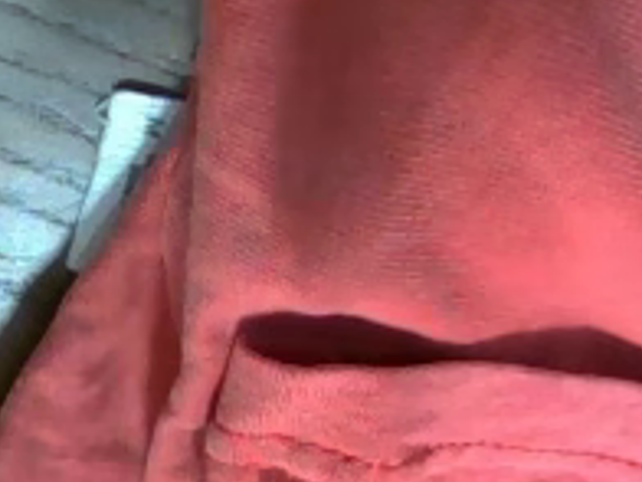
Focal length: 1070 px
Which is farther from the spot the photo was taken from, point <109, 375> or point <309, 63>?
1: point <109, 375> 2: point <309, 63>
1

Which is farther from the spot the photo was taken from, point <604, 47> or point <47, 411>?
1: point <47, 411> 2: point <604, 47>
1

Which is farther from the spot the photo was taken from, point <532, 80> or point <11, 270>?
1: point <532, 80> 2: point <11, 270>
2

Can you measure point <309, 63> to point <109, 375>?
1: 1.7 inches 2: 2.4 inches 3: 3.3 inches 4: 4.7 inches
2

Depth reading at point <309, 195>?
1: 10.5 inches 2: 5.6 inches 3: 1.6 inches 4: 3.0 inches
2

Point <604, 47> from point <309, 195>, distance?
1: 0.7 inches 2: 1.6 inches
2

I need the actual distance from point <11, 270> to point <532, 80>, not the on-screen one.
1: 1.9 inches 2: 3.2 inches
2

